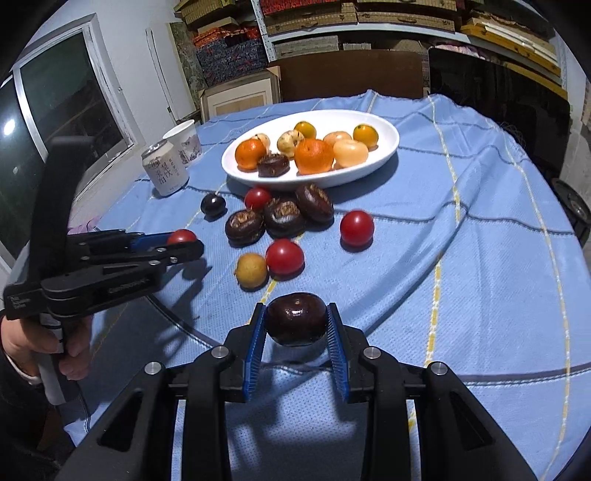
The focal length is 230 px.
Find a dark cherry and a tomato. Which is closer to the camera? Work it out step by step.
Dark cherry: at (296, 318), depth ≈ 10.1 cm
Tomato: at (284, 256), depth ≈ 17.8 cm
Compare the depths: 10.1 < 17.8
Closer to the camera: dark cherry
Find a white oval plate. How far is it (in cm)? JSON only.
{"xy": [327, 121], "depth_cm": 36.5}
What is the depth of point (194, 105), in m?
1.320
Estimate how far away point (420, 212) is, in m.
0.207
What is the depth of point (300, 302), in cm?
10.5
